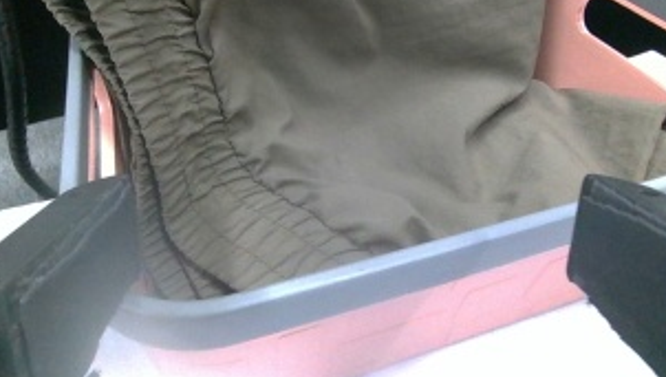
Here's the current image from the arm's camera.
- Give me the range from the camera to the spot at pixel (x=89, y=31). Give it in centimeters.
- 17.3 centimeters
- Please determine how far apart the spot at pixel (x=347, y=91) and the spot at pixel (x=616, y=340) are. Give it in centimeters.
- 16.5 centimeters
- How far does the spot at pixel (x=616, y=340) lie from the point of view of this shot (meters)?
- 0.205 meters
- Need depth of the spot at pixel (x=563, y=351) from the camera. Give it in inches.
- 7.9 inches
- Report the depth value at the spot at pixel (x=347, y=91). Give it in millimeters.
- 253 millimeters
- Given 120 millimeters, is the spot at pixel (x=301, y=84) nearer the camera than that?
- no
